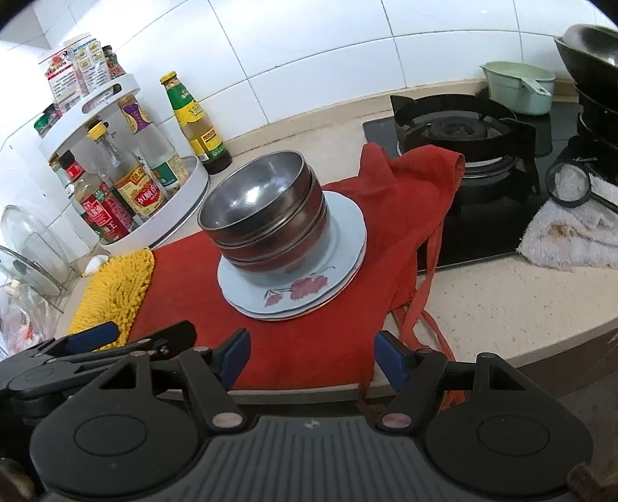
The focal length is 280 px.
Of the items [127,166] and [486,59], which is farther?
[486,59]

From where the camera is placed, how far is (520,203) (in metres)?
0.27

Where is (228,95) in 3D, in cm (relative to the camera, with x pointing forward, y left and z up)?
(55.5, 18.7, 39.1)

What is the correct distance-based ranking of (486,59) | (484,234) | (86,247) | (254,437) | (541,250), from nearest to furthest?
(254,437) → (541,250) → (484,234) → (486,59) → (86,247)

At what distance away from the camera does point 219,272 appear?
1.072 feet

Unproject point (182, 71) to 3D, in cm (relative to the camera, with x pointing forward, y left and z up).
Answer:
(49.6, 29.1, 44.5)

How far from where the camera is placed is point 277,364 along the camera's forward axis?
258 mm

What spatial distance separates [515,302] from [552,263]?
0.07 m

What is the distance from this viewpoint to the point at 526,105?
36.4 centimetres

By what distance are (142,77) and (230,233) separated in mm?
601

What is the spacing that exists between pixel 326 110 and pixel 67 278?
0.77m

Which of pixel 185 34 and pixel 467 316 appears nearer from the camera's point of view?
pixel 467 316

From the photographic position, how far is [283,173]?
0.28 metres

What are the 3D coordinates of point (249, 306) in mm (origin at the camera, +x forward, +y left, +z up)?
(281, 60, -38)

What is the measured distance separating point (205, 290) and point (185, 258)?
104 millimetres

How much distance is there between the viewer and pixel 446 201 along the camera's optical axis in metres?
0.27

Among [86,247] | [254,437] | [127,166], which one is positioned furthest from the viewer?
[86,247]

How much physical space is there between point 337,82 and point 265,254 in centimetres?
49.7

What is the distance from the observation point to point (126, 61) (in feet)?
1.47

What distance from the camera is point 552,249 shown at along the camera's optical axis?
0.22m

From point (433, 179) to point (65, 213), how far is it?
731 millimetres

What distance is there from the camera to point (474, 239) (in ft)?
0.88

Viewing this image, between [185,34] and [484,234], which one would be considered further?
[185,34]
